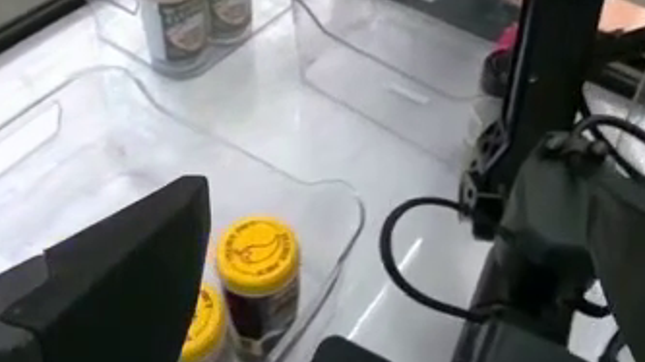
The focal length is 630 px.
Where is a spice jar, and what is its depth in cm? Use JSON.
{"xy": [256, 248], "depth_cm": 36.8}
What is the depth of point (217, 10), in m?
0.630
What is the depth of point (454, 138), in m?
0.596
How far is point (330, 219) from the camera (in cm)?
52.2
